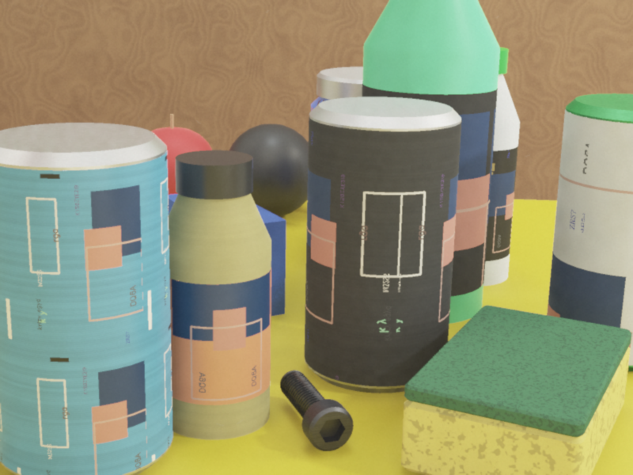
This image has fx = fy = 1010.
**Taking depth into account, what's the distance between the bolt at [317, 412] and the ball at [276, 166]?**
Straight-line distance, the bolt at [317, 412] to the ball at [276, 166]: 0.33m.

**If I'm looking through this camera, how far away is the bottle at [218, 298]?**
The bottle at [218, 298] appears at a camera distance of 0.38m.

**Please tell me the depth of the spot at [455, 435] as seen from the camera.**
The spot at [455, 435] is at a depth of 0.36m.

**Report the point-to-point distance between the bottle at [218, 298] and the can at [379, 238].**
The real-world distance between the bottle at [218, 298] and the can at [379, 238] is approximately 0.08m.

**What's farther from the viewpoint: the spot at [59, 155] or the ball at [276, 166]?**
Between the ball at [276, 166] and the spot at [59, 155], the one that lies farther from the camera is the ball at [276, 166].

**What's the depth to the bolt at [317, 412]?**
The depth of the bolt at [317, 412] is 0.39m.

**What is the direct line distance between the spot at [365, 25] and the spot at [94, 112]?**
distance from the spot at [365, 25] to the spot at [94, 112] is roughly 0.29m

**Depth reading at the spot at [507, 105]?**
The spot at [507, 105] has a depth from the camera of 0.57m.

